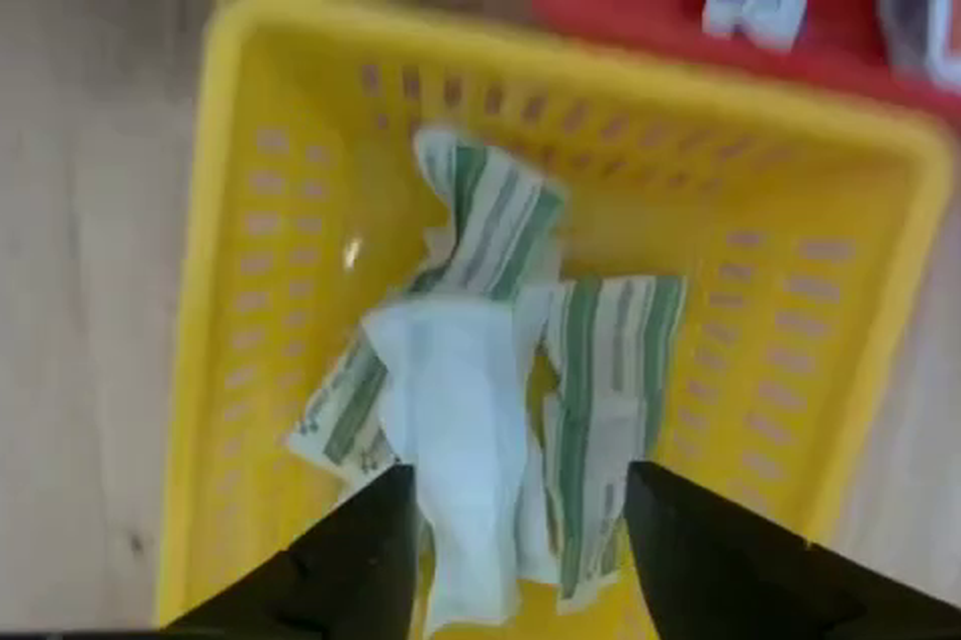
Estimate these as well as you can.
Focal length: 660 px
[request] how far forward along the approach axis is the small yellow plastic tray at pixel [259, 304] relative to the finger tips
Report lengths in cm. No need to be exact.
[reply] 2cm
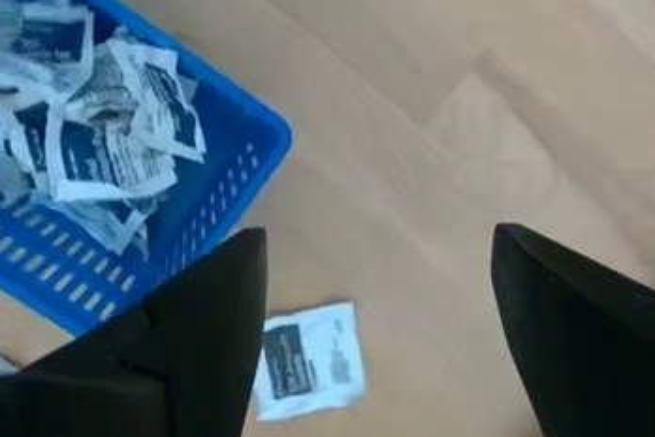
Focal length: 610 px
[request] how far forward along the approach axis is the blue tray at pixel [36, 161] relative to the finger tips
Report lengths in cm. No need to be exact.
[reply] 12cm
